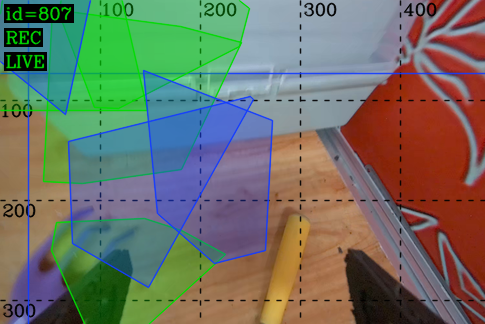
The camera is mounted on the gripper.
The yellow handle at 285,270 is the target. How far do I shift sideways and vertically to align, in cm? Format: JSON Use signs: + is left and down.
{"left_cm": -4.3, "down_cm": 11.7}
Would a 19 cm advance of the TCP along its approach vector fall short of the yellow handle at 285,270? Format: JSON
{"result": false}
